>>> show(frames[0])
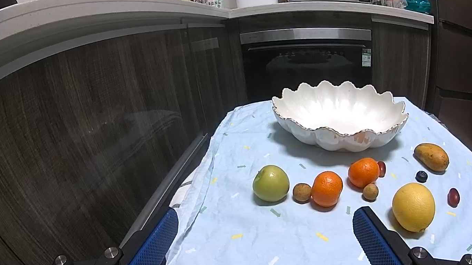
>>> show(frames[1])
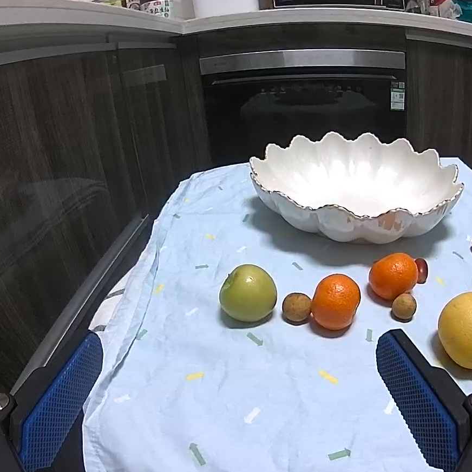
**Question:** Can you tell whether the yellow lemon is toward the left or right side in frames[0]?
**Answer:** right

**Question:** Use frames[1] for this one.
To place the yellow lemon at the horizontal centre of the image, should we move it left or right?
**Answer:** left

